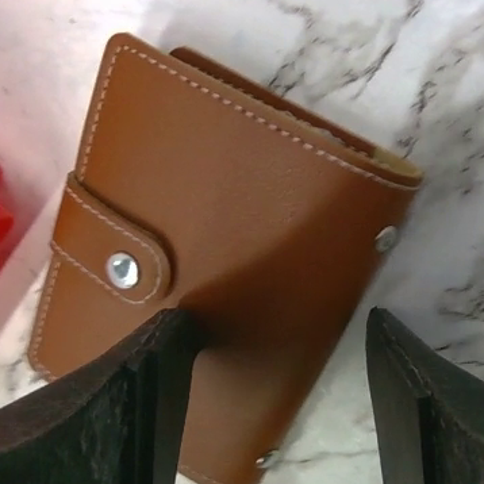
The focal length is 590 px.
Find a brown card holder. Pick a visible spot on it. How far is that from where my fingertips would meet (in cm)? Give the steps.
Where the fingertips would meet: at (277, 323), depth ~ 14.9 cm
Brown card holder: at (233, 200), depth ~ 13.6 cm
Ahead = object depth - fingertip depth = 13.6 - 14.9 = -1.3 cm
Right of the fingertips ~ -1.0 cm
Down from the fingertips ~ -3.0 cm
Total distance = sqrt(ahead**2 + right**2 + down**2) = sqrt((-1.3)**2 + (-1.0)**2 + (-3.0)**2) = 3.4 cm
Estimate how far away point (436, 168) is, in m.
0.137
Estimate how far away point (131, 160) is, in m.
0.142
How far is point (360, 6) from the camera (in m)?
0.133
